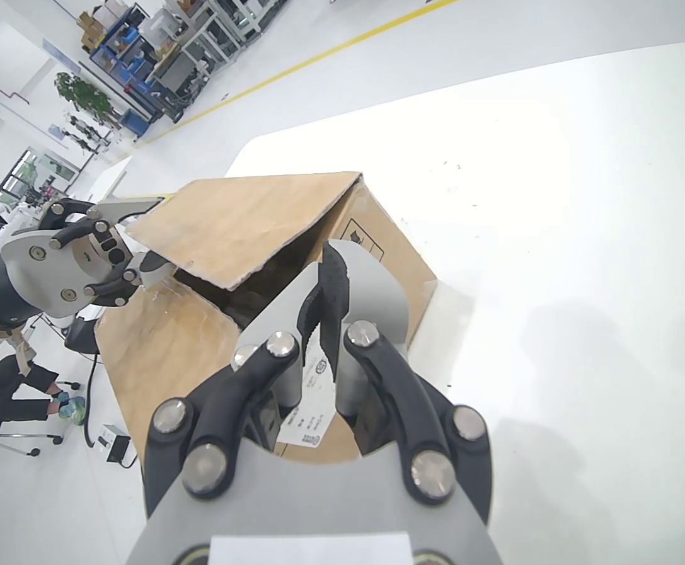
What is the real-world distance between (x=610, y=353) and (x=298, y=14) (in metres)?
4.755

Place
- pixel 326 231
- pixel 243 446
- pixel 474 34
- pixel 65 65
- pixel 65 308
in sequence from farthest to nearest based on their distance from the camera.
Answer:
pixel 65 65, pixel 474 34, pixel 65 308, pixel 326 231, pixel 243 446

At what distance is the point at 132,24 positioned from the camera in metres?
3.864

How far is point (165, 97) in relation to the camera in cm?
421.9

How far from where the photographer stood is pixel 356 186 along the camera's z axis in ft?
0.620

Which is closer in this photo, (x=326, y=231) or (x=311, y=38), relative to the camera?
(x=326, y=231)

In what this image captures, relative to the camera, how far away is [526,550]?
7.75 inches

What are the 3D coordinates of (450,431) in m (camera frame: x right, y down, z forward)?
(0.024, 0.034, 0.070)

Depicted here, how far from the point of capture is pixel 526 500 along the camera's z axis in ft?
0.686

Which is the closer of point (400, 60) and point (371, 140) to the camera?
point (371, 140)

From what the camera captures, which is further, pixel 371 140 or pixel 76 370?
pixel 76 370

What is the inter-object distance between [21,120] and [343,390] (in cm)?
751.7

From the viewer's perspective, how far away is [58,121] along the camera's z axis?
15.234 ft

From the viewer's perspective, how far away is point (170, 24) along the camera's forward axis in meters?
3.712

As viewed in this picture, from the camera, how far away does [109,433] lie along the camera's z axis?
4.721ft

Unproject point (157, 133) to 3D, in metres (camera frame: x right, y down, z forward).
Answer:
(-3.035, -2.426, 4.521)

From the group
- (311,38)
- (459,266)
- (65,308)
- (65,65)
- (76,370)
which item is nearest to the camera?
(65,308)

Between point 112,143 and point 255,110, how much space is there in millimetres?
4173

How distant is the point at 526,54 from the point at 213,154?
103.49 inches

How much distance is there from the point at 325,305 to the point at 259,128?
2816 mm

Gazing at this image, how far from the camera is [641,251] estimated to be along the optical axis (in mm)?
228

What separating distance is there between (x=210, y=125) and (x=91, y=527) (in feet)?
11.949

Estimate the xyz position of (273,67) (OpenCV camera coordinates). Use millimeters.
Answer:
(-745, -2320, 3000)
